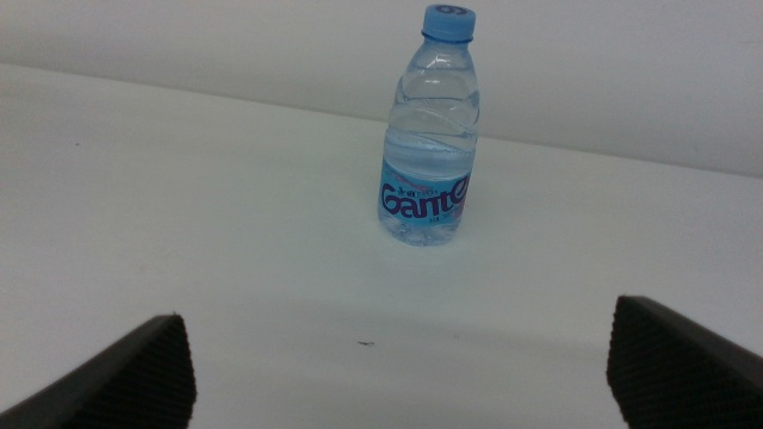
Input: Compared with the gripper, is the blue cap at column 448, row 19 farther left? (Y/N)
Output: N
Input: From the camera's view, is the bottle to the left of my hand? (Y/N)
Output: N
